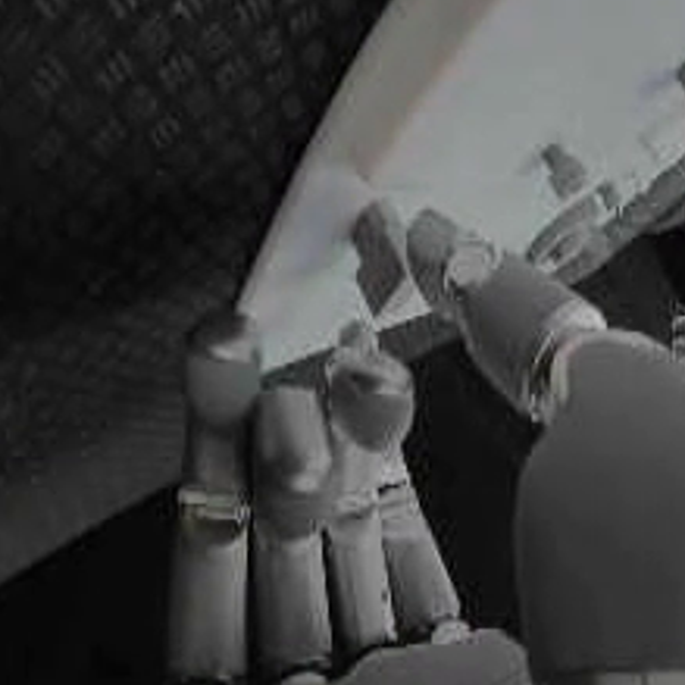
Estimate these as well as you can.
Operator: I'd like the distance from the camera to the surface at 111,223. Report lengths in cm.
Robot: 9.3 centimetres
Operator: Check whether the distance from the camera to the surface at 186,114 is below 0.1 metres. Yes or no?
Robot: Yes
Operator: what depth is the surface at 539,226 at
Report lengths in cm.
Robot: 25.1 centimetres
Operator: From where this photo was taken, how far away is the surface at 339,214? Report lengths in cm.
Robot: 12.9 centimetres
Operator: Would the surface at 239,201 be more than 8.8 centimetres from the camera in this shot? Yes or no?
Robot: Yes
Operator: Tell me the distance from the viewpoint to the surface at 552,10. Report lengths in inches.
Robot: 2.8 inches
